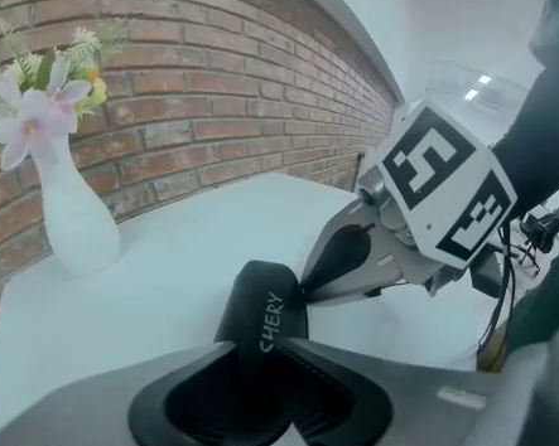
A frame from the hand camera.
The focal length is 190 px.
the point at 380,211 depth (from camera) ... 14.4 cm.
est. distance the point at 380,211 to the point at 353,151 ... 137.9 cm.
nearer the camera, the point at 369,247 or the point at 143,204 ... The point at 369,247.
